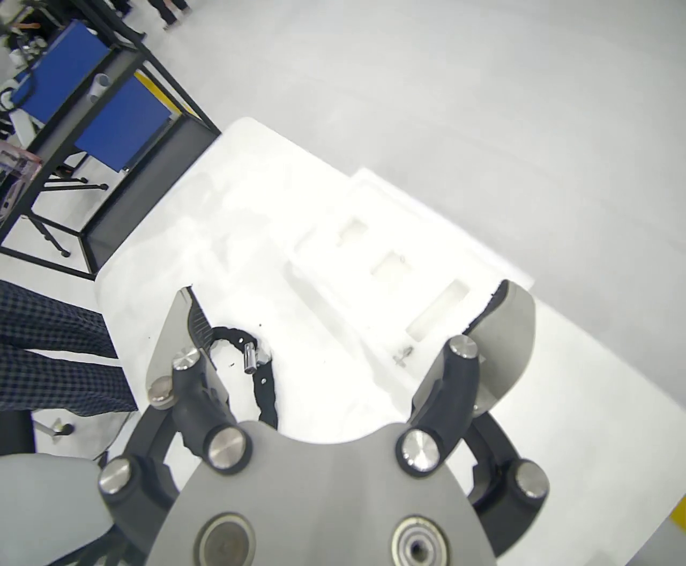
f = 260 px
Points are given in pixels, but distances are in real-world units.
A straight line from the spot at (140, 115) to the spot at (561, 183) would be 2390 mm long.
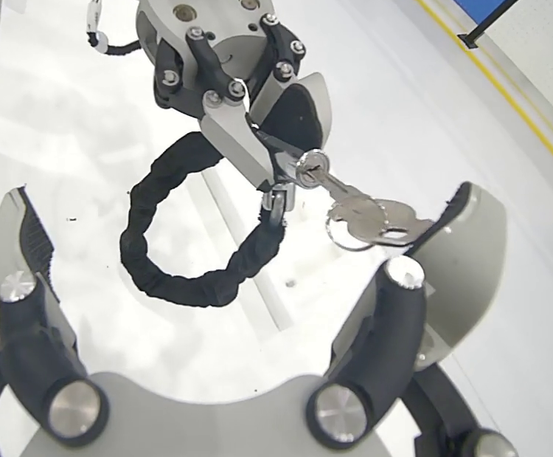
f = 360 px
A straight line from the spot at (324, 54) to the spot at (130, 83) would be 1515 mm long.
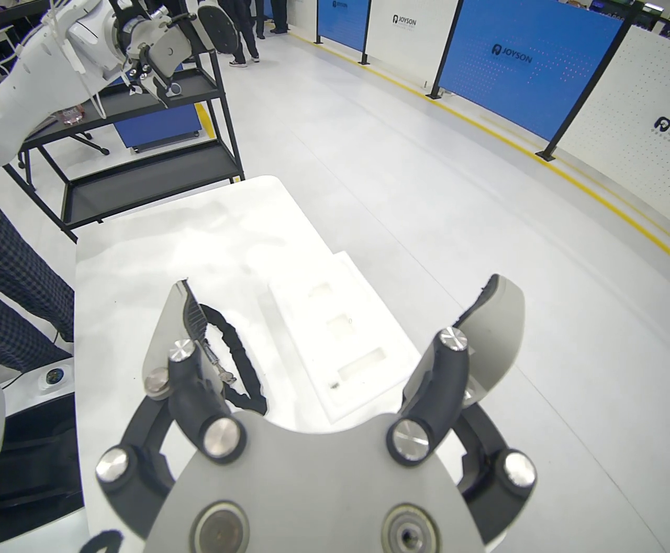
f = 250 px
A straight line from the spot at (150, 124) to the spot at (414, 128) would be 2236 mm long.
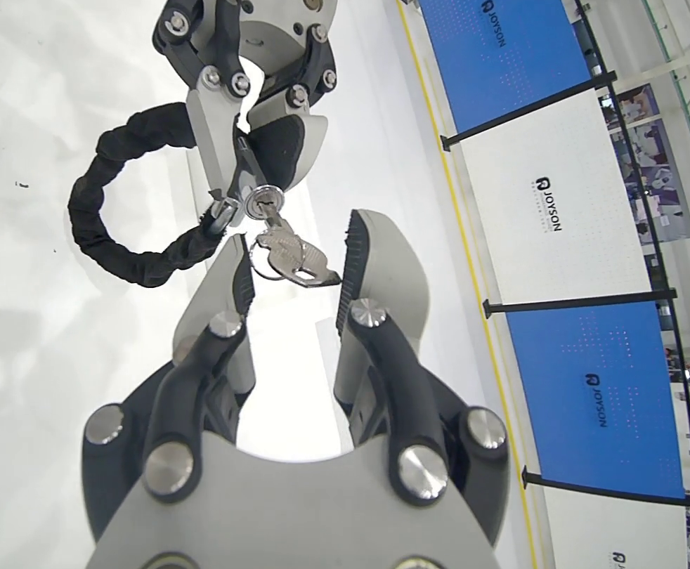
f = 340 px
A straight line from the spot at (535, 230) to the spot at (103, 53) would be 2856 mm long.
